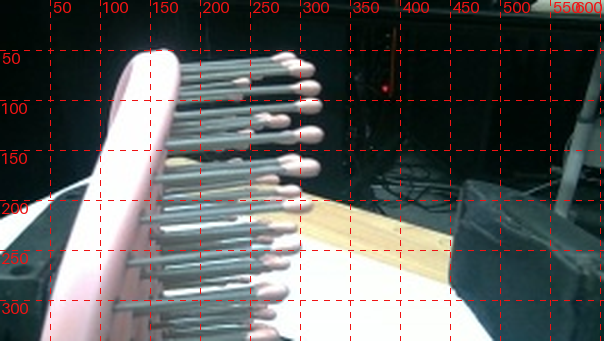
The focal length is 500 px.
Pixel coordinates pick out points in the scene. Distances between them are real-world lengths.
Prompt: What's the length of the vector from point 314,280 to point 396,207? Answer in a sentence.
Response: A straight line from point 314,280 to point 396,207 would be 146.3 cm long.

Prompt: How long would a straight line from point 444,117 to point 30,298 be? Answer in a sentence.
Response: The 3D distance between point 444,117 and point 30,298 comes to 182.2 cm.

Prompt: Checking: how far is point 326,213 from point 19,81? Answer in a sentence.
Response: From point 326,213 to point 19,81 it is 92.1 cm.

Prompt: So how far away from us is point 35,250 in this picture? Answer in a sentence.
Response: Point 35,250 appears at a camera distance of 6.7 cm.

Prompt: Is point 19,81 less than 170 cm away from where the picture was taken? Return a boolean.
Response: True

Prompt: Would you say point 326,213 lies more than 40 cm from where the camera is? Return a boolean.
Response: True

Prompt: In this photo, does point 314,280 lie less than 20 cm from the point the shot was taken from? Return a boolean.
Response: False

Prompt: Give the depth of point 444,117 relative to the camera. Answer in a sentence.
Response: Relative to the camera, point 444,117 sits at a depth of 179.5 cm.

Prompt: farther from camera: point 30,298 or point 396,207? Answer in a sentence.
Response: Comparing point 30,298 with point 396,207, the object at greater depth is point 396,207.

